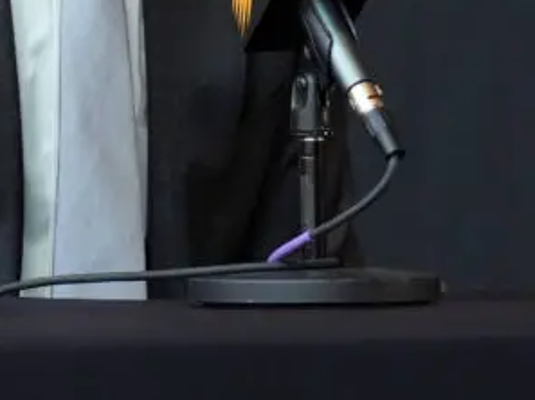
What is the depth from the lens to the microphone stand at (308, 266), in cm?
678.3
